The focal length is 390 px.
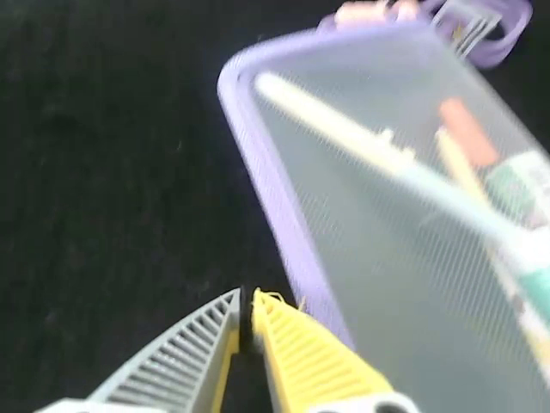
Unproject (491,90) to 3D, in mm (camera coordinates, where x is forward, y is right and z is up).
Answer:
(206, 118, 59)

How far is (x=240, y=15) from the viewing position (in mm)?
212

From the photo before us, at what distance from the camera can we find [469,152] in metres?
0.190

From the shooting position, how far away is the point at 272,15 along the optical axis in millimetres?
214

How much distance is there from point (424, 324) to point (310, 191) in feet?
0.236

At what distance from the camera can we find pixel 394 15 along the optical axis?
220mm

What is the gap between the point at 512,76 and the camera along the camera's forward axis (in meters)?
0.210

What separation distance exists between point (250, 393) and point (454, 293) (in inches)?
3.61

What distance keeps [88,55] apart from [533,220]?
0.226 m

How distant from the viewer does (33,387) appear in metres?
0.144

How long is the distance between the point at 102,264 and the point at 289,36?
0.482ft

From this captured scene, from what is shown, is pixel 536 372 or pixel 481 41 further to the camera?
pixel 481 41

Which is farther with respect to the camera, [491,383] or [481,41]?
[481,41]

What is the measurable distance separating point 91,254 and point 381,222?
12.4 centimetres

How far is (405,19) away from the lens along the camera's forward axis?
0.218 metres

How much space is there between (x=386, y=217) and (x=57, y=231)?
5.55 inches

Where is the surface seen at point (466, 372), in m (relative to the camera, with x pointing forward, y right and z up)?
(0.153, 0.078, -0.066)

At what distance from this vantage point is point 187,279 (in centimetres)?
16.2

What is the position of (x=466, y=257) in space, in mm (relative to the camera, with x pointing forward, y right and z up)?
(159, 81, -22)

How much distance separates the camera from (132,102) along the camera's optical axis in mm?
190
